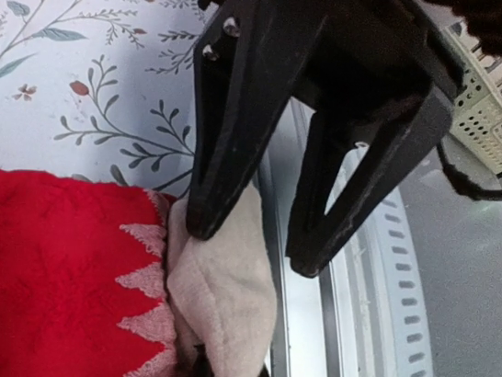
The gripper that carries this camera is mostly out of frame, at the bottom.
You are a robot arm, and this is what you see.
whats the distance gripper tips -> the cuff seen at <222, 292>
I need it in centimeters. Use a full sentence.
Measured at the fingertips, my distance to the cuff seen at <222, 292> is 3.0 centimeters.

